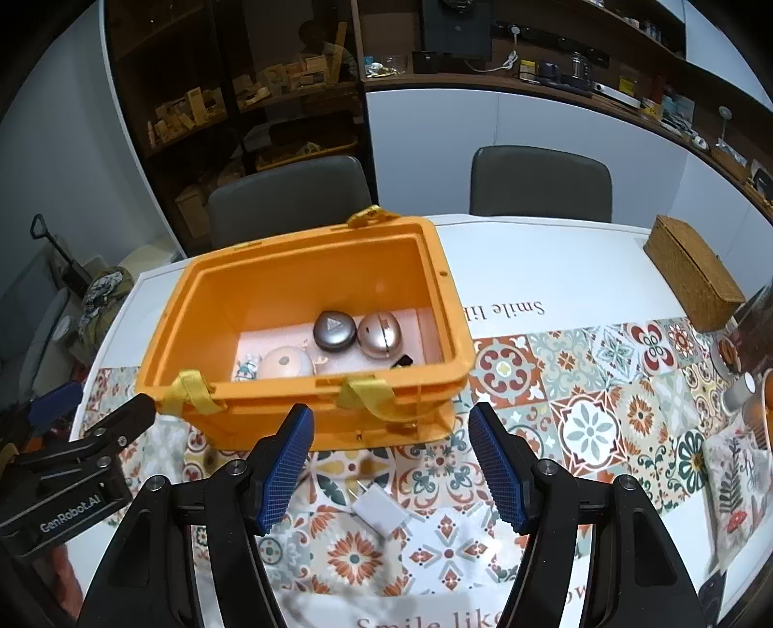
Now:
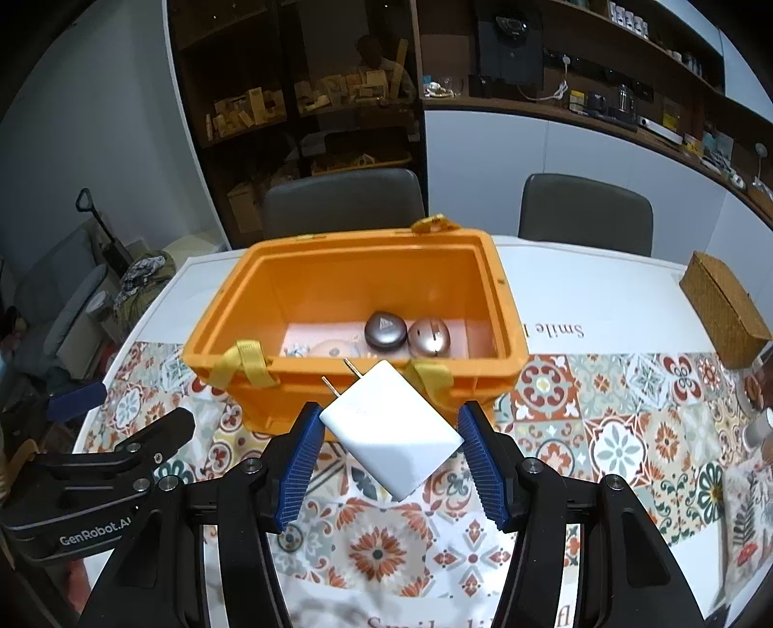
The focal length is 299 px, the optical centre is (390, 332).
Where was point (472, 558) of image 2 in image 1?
[448, 553]
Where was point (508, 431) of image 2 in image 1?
hidden
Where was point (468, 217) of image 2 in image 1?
[417, 197]
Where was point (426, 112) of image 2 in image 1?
[368, 94]
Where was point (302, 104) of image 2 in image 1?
[243, 98]
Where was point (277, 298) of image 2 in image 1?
[224, 310]
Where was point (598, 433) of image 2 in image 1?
[566, 413]
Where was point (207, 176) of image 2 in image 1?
[154, 185]
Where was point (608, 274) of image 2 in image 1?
[567, 244]
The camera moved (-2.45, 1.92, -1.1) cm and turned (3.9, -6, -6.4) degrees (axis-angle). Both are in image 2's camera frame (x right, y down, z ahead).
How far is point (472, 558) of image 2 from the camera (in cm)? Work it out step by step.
Same point in image 1: (448, 553)
Lens distortion: too large to triangulate
Depth ~ 21.6 cm
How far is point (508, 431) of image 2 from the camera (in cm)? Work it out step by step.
Same point in image 1: hidden, so can't triangulate
Depth ~ 30.3 cm
